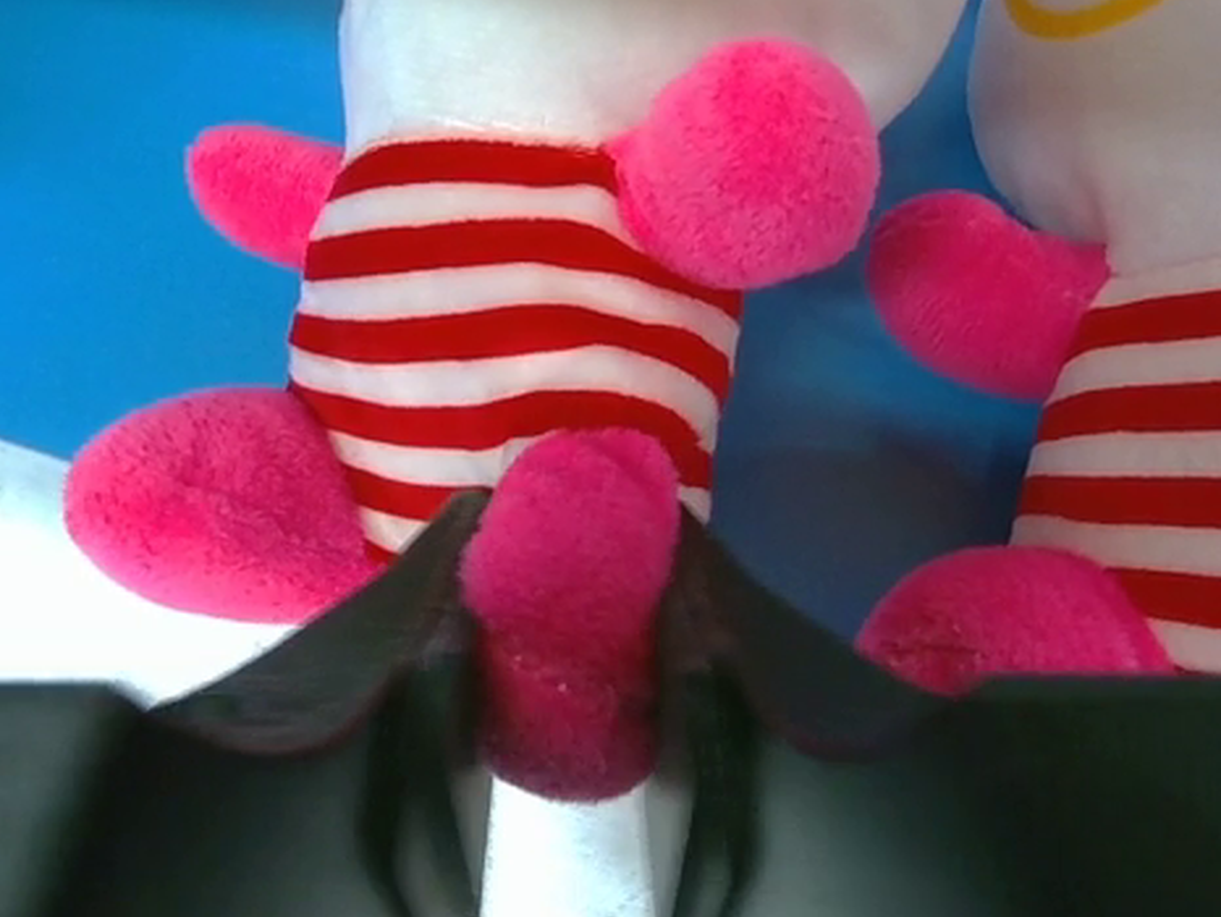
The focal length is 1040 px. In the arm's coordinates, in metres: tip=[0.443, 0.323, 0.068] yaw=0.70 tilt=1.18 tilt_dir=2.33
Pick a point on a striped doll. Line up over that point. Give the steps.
Striped doll: pixel (1196, 116)
Going straight down, the gripper lands at: (550, 503)
Error right in the image ≈ 0.092 m
Error up in the image ≈ 0.050 m
Image right, in the arm's axes = (cos(yaw), sin(yaw)) = (cos(0.70), sin(0.70)) = (0.765, 0.644)
Image up, in the arm's axes = (-sin(yaw), cos(yaw)) = (-0.644, 0.765)
Move = error right · image right + error up · image up = 0.092 · (0.765, 0.644) + 0.050 · (-0.644, 0.765) = (0.038, 0.097) m
Goal = tip + move = (0.443, 0.323) + (0.038, 0.097) = (0.481, 0.420) m
Length of the move = √(0.038² + 0.097²) = 0.104 m
Lined up already (within 0.02 m)? 0.104 ≥ 0.02, so no
